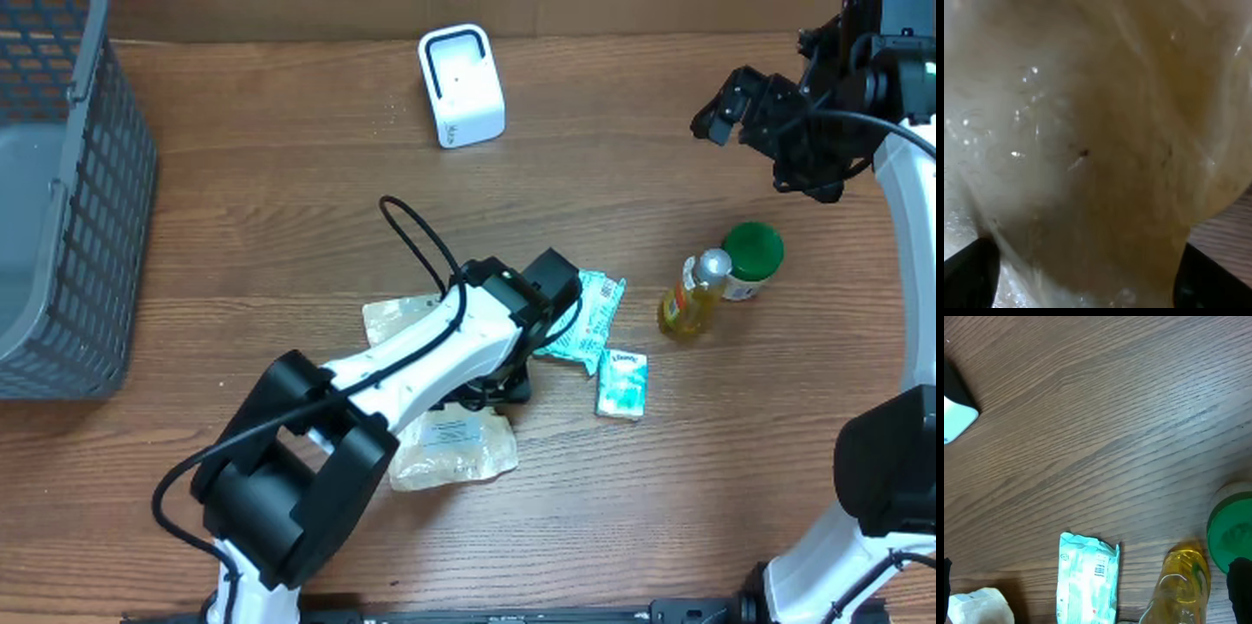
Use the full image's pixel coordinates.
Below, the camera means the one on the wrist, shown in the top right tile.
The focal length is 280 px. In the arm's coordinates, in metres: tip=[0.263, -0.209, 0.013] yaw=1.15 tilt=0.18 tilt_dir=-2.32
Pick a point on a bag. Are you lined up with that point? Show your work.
Bag: pixel (1082, 154)
Going straight down, the gripper lands at: (1080, 248)
Offset right in the image ≈ 0.000 m
Offset up in the image ≈ 0.033 m
Image right, in the arm's axes = (cos(yaw), sin(yaw)) = (cos(1.15), sin(1.15)) = (0.408, 0.913)
Image up, in the arm's axes = (-sin(yaw), cos(yaw)) = (-0.913, 0.408)
Move = offset right × image right + offset up × image up = 0.000 × (0.408, 0.913) + 0.033 × (-0.913, 0.408) = (-0.030, 0.013) m
New position = tip + move = (0.263, -0.209) + (-0.030, 0.013) = (0.233, -0.196) m
Distance to move = √((-0.030)² + 0.013²) = 0.033 m
Lined up (within 0.02 m)? 0.033 ≥ 0.02, so no
